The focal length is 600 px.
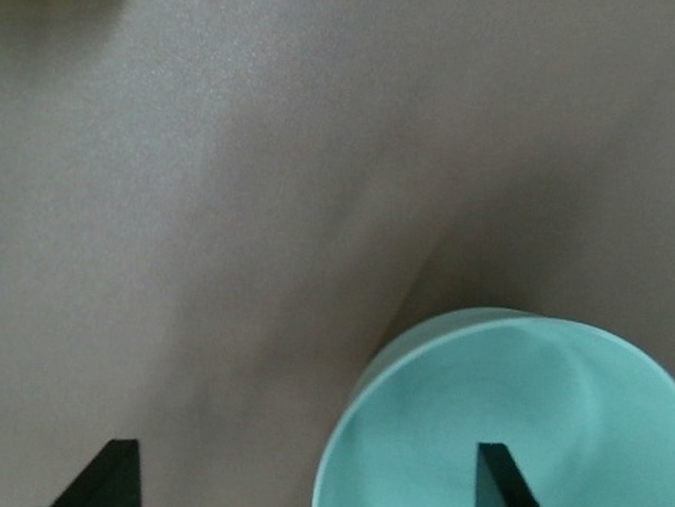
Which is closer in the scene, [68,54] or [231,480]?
[68,54]

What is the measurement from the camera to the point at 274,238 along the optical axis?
20.0 cm

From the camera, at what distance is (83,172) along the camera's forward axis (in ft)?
0.629

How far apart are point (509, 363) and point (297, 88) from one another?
0.397 feet

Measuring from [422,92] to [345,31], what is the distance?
32 mm

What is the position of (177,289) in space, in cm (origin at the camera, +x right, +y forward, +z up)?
(-5.4, 20.2, -1.2)

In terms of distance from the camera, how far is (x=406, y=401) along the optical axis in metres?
0.215

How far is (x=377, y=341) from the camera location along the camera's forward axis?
0.689 feet

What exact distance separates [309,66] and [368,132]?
28 millimetres

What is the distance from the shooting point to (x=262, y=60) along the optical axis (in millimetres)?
187

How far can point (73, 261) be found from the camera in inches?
7.79

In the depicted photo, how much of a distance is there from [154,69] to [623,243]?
0.169m

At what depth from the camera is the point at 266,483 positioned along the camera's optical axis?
22.0cm

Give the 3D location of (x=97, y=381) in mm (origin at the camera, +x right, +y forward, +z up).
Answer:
(-83, 208, -44)

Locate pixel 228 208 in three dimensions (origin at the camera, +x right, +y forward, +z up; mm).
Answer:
(-36, 197, 15)

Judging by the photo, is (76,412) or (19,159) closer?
(19,159)

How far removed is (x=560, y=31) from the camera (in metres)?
0.190

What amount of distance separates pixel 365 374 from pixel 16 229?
0.410 ft

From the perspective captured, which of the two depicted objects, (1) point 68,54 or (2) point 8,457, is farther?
(2) point 8,457

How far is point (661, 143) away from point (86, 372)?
0.697ft

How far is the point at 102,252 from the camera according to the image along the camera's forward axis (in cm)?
19.8
